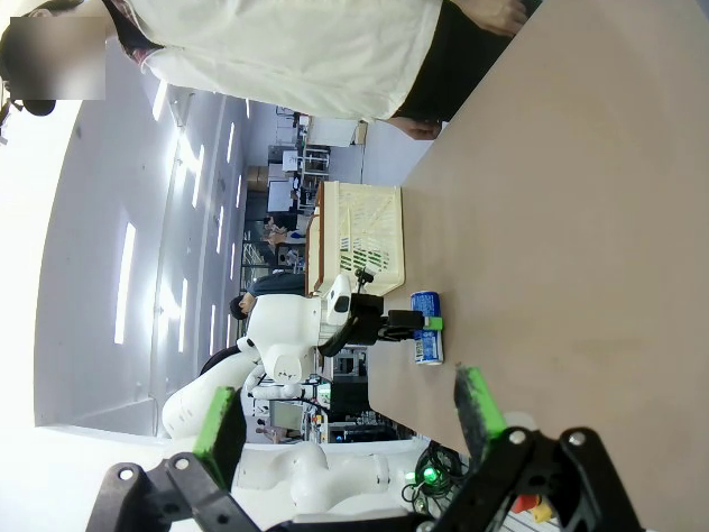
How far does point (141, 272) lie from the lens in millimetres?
3233

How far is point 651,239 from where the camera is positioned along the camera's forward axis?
0.953 feet

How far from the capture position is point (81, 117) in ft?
6.65

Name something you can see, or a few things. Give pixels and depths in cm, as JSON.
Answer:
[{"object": "basket", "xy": [370, 236], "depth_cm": 96.2}]

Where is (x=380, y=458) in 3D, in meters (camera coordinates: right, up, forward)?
(0.073, -0.532, 1.025)

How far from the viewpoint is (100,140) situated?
2.32m

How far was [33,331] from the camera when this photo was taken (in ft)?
5.50

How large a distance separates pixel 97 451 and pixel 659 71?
2.19 metres

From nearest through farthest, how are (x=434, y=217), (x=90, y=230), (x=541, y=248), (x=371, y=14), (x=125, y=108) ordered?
(x=541, y=248), (x=371, y=14), (x=434, y=217), (x=90, y=230), (x=125, y=108)

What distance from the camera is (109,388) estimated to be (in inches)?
99.72

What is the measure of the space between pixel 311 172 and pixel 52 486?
426.3cm

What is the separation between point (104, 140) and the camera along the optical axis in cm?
238.3

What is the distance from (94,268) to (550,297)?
9.280 feet

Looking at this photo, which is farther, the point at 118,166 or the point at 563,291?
the point at 118,166

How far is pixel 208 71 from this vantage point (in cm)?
64.0

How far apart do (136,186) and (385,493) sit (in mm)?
3086

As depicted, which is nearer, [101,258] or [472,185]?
[472,185]

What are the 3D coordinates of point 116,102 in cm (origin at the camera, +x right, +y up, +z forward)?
(-177.1, 122.1, 245.4)
